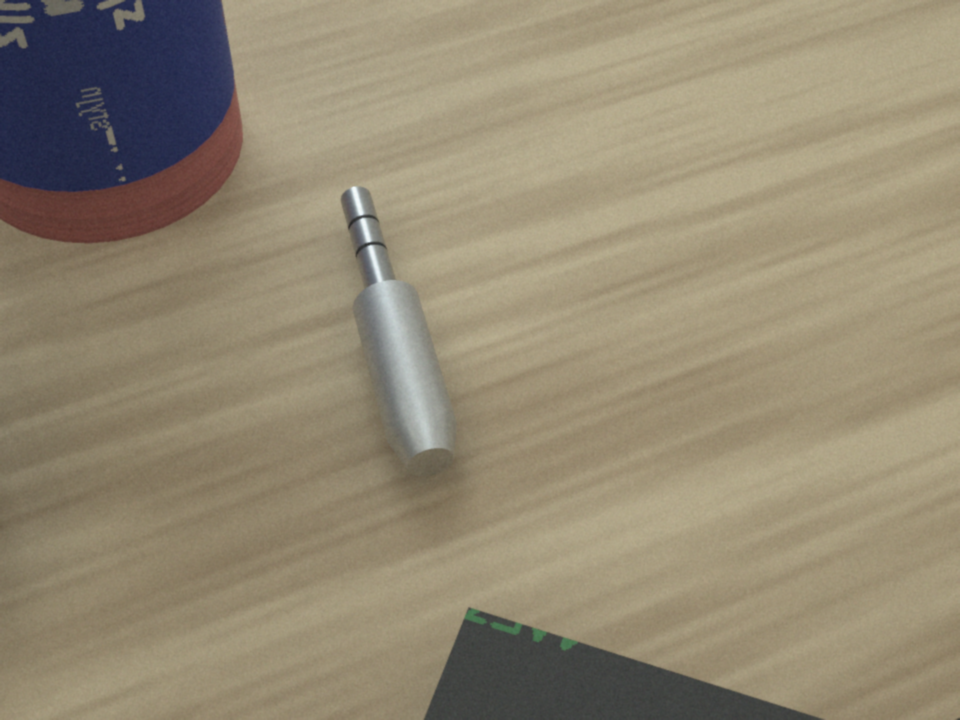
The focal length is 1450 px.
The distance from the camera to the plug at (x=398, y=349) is 0.263 metres.
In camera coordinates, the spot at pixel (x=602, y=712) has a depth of 0.224 metres.
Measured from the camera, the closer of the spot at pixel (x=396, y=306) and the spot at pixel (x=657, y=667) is the spot at pixel (x=657, y=667).
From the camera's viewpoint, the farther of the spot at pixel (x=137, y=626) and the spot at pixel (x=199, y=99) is the spot at pixel (x=199, y=99).
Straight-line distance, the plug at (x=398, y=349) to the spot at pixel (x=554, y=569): 0.049 metres.
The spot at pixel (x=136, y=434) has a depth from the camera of 0.267 metres.
